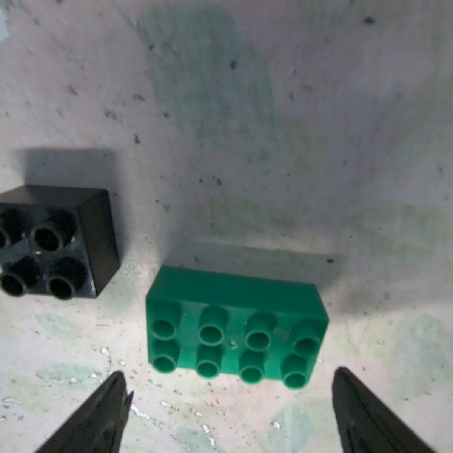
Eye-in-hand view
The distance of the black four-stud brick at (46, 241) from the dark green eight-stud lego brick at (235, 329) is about 6.8 centimetres.
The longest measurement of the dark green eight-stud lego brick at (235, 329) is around 6.2 centimetres.
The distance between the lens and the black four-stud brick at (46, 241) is 8.0 centimetres.
